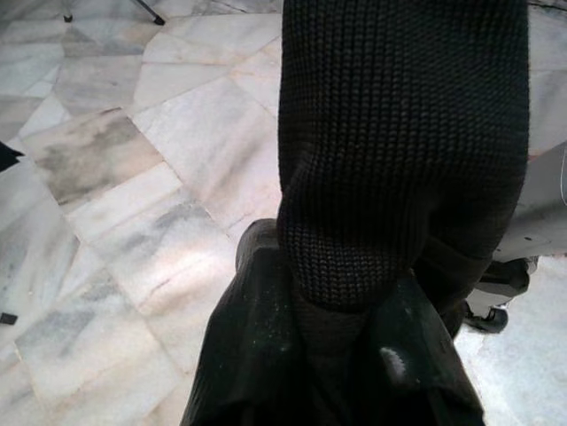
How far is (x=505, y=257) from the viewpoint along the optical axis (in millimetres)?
361

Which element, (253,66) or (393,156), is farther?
(253,66)

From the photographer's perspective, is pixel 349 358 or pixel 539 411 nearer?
pixel 349 358

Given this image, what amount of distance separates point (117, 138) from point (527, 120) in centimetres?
115.7

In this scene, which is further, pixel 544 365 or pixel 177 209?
pixel 177 209

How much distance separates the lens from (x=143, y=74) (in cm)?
116.6

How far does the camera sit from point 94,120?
1.106 meters

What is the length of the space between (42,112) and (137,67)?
0.339 meters

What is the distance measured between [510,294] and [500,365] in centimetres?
36.7

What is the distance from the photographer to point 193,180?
958 mm

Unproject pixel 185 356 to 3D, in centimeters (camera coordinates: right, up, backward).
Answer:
(-21.9, -30.8, -77.0)

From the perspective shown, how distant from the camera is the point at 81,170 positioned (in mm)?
1026

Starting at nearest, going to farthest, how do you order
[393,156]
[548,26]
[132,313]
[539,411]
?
[393,156] < [539,411] < [132,313] < [548,26]

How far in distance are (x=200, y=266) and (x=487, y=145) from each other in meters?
0.841

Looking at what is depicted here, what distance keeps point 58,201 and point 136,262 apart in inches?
13.06

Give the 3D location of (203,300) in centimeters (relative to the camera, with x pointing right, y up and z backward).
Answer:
(-19.1, -19.9, -81.7)

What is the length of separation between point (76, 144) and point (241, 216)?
23.38 inches

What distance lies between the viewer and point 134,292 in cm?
84.9

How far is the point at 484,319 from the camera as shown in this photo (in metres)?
0.654

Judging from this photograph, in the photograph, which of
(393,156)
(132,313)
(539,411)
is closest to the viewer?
(393,156)

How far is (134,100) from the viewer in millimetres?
1118

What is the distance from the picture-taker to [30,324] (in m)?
0.853

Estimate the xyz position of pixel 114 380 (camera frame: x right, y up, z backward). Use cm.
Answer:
(-37.3, -36.1, -77.1)
